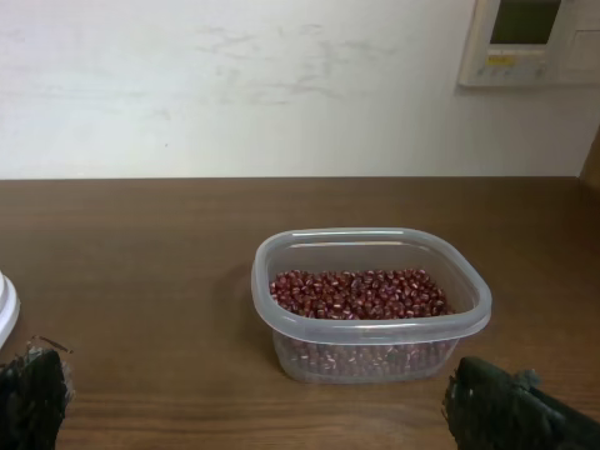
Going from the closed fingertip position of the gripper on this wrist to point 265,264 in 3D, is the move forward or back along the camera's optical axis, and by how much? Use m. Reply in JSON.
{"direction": "forward", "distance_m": 0.206}

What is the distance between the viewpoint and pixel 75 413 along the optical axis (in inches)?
10.20

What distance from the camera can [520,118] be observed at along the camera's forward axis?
25.35 inches

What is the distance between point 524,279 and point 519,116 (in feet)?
1.044

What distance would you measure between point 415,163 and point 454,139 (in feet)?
0.216

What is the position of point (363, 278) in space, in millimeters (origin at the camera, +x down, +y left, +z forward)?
(44, -52, 345)

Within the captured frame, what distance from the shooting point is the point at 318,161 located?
62.9 centimetres

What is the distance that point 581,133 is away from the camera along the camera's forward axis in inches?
26.49

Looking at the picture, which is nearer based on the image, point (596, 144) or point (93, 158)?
point (93, 158)

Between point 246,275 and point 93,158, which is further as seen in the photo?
point 93,158

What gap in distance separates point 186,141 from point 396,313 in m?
0.408

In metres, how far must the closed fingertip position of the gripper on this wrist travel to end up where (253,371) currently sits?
0.223

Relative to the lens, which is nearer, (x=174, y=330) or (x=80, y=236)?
(x=174, y=330)

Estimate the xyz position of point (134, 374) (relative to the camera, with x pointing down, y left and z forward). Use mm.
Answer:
(111, 123, 290)

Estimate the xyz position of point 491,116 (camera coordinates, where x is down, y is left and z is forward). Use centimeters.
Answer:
(-16.2, -28.6, 63.5)

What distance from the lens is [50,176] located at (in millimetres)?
575

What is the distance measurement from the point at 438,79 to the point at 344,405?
0.482 m

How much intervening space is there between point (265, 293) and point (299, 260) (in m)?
0.074

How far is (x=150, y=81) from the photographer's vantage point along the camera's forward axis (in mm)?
534

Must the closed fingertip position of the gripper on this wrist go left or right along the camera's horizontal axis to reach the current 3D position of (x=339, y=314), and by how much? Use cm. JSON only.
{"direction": "right", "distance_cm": 3.7}

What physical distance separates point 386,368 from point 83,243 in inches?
13.66

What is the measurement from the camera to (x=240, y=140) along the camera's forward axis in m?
0.594

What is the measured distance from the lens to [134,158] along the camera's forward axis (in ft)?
1.911

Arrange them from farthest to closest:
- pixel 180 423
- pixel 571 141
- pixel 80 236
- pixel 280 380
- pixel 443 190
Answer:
pixel 571 141, pixel 443 190, pixel 80 236, pixel 280 380, pixel 180 423

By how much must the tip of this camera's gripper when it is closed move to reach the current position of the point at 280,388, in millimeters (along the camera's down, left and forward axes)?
(83, 5, 198)

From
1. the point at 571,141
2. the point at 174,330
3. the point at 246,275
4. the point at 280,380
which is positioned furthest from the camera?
the point at 571,141

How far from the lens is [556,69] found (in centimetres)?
60.5
